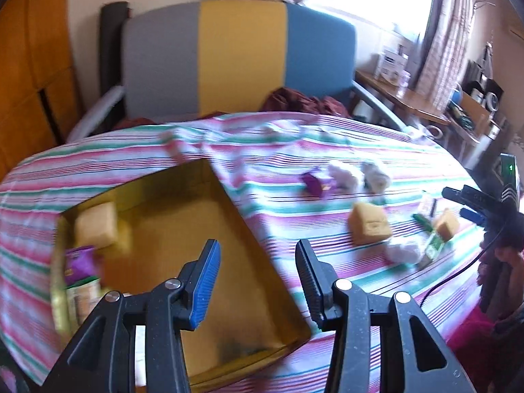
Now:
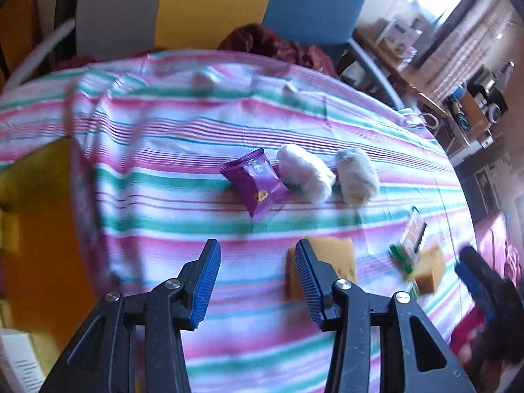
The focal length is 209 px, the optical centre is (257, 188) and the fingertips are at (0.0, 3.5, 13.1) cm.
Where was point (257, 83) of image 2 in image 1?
[303, 130]
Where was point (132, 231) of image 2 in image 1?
[256, 212]
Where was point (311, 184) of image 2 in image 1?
[350, 181]
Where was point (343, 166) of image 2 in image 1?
[366, 169]
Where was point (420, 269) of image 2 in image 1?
[438, 224]
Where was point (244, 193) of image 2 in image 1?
[314, 191]
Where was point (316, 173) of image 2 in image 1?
[351, 175]
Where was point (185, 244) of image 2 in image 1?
[288, 218]
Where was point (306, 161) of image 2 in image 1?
[344, 169]
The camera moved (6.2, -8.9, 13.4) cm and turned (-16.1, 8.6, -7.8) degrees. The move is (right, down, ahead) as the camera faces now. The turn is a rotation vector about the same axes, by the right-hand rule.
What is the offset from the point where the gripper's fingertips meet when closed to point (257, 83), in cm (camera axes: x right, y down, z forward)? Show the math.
Same point in image 1: (303, 130)
Lens distortion: too large to triangulate
Depth ≈ 26.5 cm
Right of the camera ≈ 0.0 cm
Down from the camera ≈ -14.6 cm
Offset = (right, down, depth) - fingertips = (0.0, -14.6, 26.5) - (0.0, 3.5, 13.1) = (0.0, -18.1, 13.4) cm
Would closing now pinch that exact spot? no
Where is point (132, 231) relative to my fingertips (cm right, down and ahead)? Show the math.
Same point in image 1: (256, 212)
Lens distortion: too large to triangulate
Depth ≈ 15.4 cm
Right of the camera ≈ -10.8 cm
Down from the camera ≈ 3.7 cm
Offset = (right, down, depth) - fingertips = (-10.8, 3.7, 15.4) - (0.0, 3.5, 13.1) = (-10.8, 0.2, 2.3) cm
Would closing now pinch that exact spot? no
